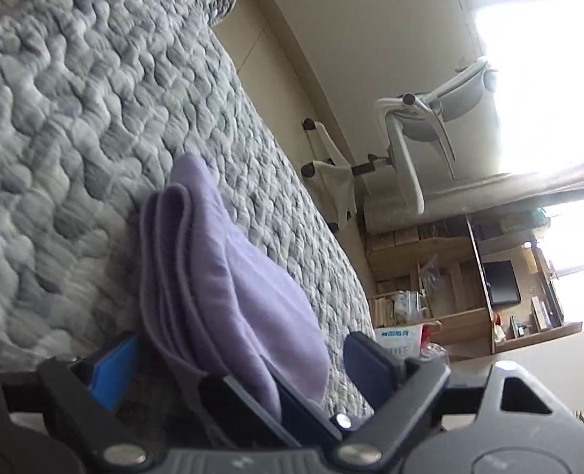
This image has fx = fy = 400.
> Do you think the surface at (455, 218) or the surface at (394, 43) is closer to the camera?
surface at (394, 43)
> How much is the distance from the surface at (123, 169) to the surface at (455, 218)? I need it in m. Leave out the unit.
2.44
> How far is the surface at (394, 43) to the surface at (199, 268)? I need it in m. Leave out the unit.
2.16
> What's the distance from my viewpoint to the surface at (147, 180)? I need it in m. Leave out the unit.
0.20
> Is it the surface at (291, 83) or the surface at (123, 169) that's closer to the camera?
surface at (123, 169)
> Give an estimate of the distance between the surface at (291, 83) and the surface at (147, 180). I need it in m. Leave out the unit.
1.91
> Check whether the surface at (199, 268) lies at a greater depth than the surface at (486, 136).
No
